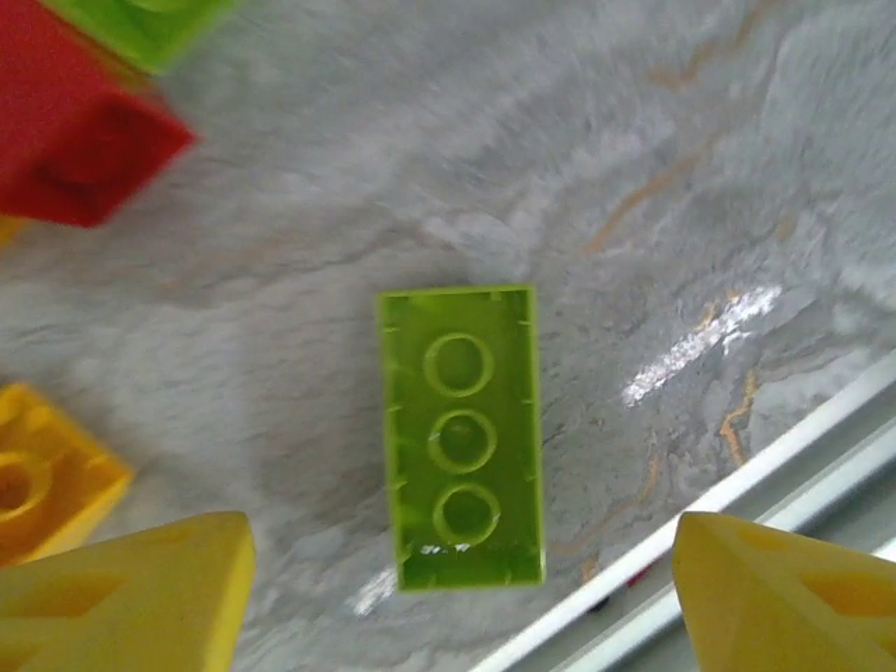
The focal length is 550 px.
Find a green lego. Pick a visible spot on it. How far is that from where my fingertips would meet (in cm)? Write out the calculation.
Where the fingertips would meet: at (462, 543), depth ~ 9.3 cm
Green lego: at (462, 427), depth ~ 11.5 cm
Ahead = object depth - fingertip depth = 11.5 - 9.3 = 2.2 cm
Right of the fingertips ~ 0.0 cm
Down from the fingertips ~ -1.6 cm
Distance = sqrt(ahead**2 + right**2 + down**2) = sqrt(2.2**2 + 0.0**2 + (-1.6)**2) = 2.7 cm
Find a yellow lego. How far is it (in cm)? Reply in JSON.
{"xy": [63, 483], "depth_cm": 11.3}
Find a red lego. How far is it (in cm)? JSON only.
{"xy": [86, 140], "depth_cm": 9.5}
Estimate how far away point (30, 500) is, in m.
0.11
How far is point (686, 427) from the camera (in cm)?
12.7
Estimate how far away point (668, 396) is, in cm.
12.6
